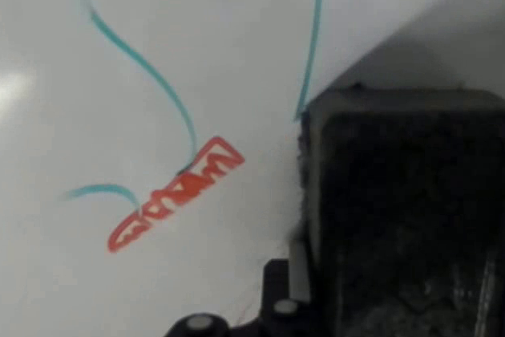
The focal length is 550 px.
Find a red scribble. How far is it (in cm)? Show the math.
Position in the image: (177, 192)
Endpoints: (109, 237), (232, 147)
Size in the image = √((232 − 109)² + (237 − 147)²) = 152 px
Real size ≈ 4.3 cm
Depth = focal length × real size / size in the image = 550 × 4.3 / 152 = 15.6 cm
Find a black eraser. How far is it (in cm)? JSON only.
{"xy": [421, 208], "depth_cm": 12.8}
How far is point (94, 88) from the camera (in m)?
0.136
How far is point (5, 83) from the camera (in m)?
0.132
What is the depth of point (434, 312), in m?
0.137
